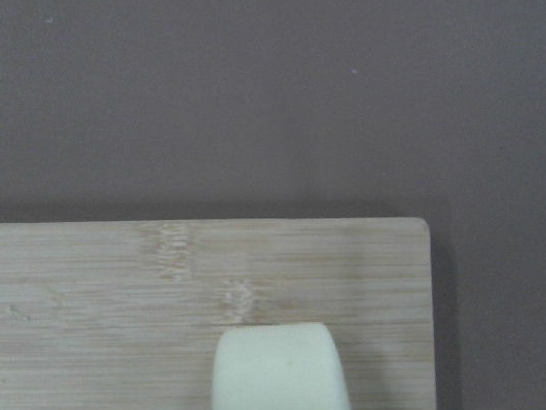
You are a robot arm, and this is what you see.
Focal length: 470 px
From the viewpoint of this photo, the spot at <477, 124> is 17 centimetres away.
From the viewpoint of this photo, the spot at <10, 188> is 18 centimetres away.
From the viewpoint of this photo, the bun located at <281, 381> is 13 centimetres away.
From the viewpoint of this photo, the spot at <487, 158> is 17 centimetres away.
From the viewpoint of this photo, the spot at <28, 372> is 16 centimetres away.
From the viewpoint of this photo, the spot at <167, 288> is 15 centimetres away.
